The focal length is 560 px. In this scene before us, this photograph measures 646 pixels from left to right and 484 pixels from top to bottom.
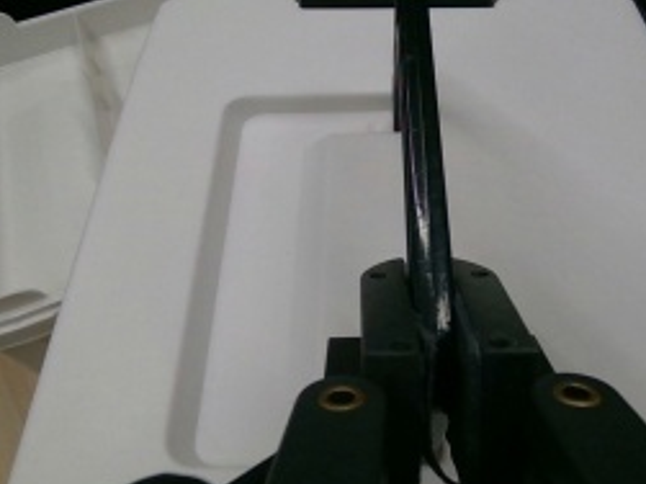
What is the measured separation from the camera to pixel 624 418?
6.0 centimetres

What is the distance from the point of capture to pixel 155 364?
13.3cm

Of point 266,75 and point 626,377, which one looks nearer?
point 626,377

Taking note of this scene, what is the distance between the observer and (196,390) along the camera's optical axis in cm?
13.8

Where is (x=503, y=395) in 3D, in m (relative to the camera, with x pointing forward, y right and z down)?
(0.070, 0.023, 0.020)

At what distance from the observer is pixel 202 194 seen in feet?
0.567

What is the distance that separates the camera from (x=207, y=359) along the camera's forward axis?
0.147 m

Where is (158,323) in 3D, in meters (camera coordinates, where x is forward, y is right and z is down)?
(0.143, -0.041, 0.020)

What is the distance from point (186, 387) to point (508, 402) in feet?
0.282

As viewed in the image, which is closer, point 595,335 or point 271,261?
point 595,335

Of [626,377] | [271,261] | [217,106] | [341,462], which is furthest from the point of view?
[217,106]

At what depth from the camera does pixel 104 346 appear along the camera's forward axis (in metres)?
0.138

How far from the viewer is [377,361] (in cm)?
7.3

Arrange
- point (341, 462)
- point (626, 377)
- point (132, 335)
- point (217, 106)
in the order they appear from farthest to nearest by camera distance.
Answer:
point (217, 106) > point (132, 335) > point (626, 377) > point (341, 462)

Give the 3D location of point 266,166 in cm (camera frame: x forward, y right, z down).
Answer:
(18.5, -1.8, -2.4)

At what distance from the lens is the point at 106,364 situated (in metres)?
0.134

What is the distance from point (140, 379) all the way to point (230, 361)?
2.4cm

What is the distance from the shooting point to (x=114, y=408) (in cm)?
12.4

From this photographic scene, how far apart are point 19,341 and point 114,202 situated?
135 millimetres

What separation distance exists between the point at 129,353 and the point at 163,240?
0.131 feet

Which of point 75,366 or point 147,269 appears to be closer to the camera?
point 75,366

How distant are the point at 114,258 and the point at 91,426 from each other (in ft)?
0.177
